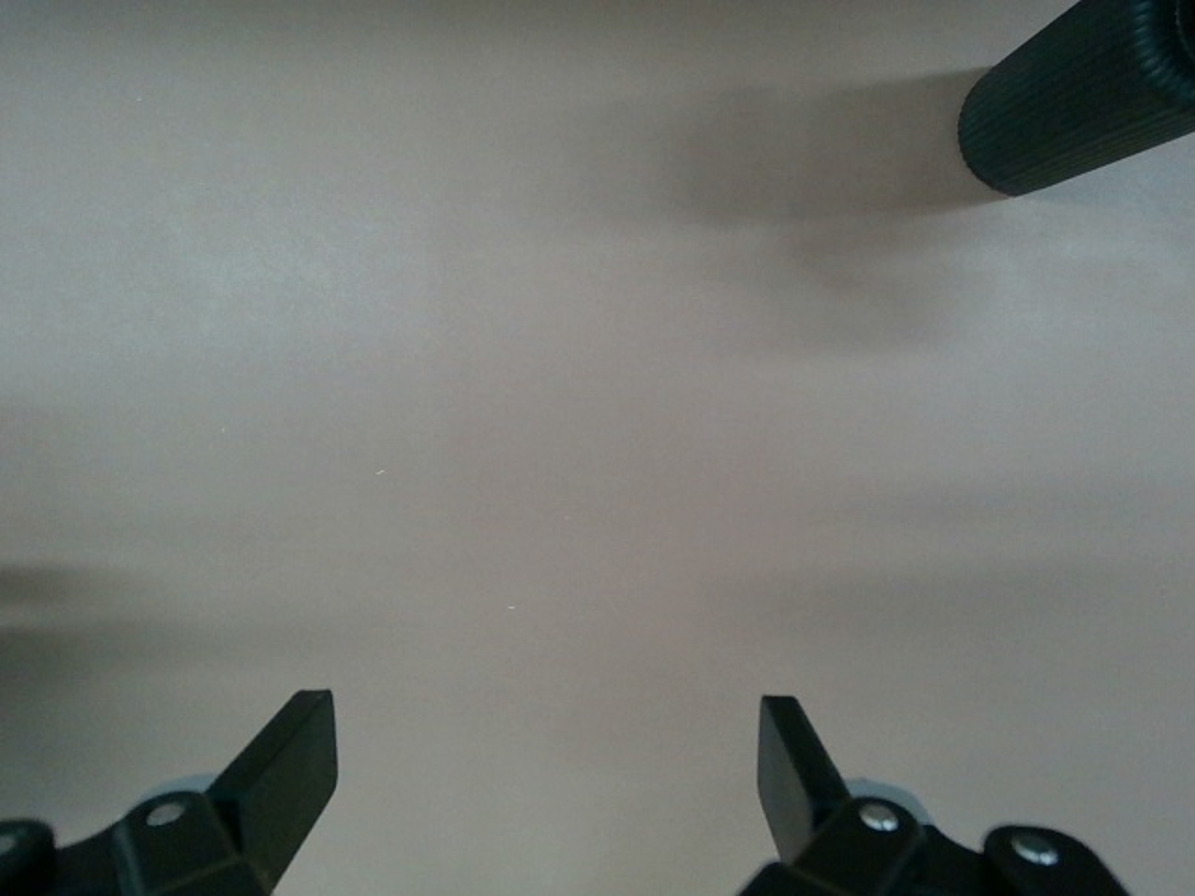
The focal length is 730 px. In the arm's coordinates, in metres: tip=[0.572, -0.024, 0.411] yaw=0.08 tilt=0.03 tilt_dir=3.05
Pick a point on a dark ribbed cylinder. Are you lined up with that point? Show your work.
Dark ribbed cylinder: pixel (1096, 88)
Where the gripper would land: (599, 468)
Error right in the picture: about 0.272 m
Error up in the picture: about 0.223 m
Picture right, in the arm's axes = (cos(yaw), sin(yaw)) = (cos(0.08), sin(0.08)) = (0.997, 0.080)
Picture up, in the arm's axes = (-sin(yaw), cos(yaw)) = (-0.080, 0.997)
Move = error right * picture right + error up * picture up = 0.272 * (0.997, 0.080) + 0.223 * (-0.080, 0.997) = (0.253, 0.244) m
New position = tip + move = (0.572, -0.024) + (0.253, 0.244) = (0.825, 0.220) m
Length of the move = sqrt(0.253^2 + 0.244^2) = 0.351 m
Lined up (within 0.02 m)? 0.351 >= 0.02, so no
